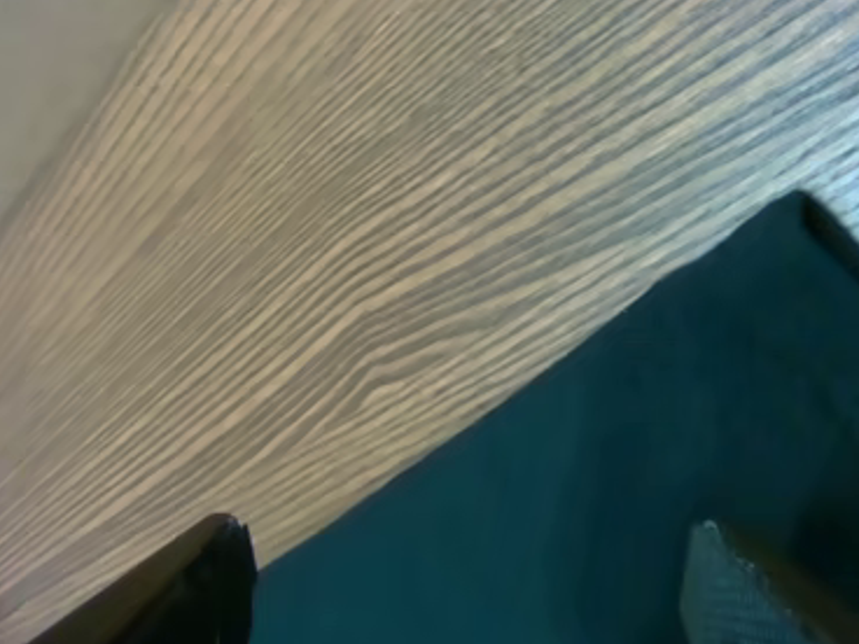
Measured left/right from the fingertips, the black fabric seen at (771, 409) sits 5.8 cm right.
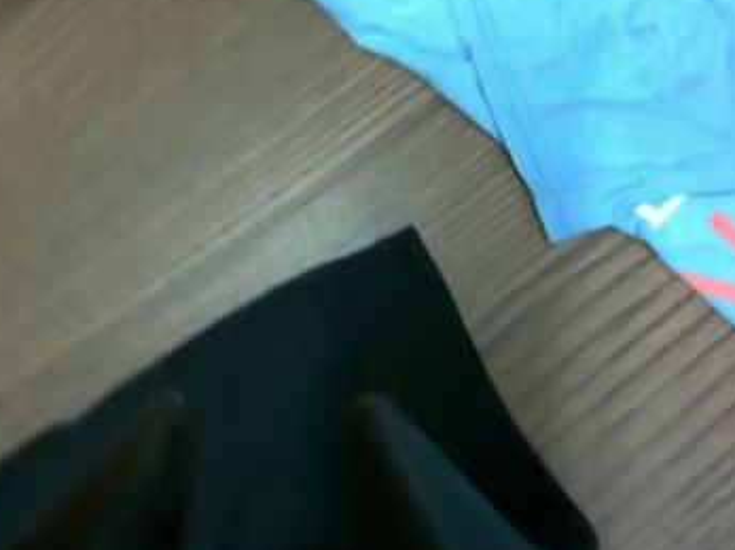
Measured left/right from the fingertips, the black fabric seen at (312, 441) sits 1.7 cm right.
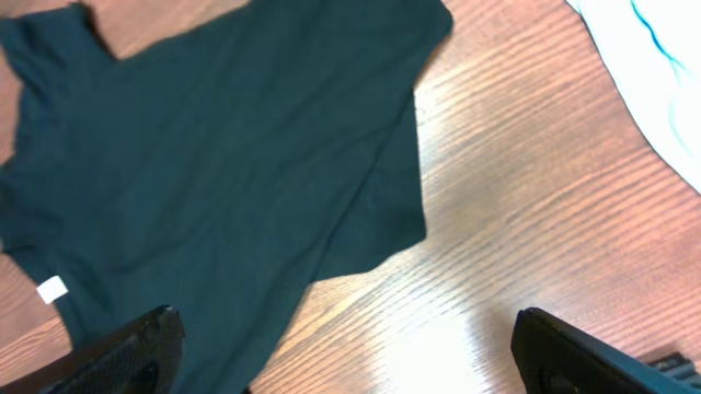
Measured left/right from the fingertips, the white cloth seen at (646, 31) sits 28.5 cm right.
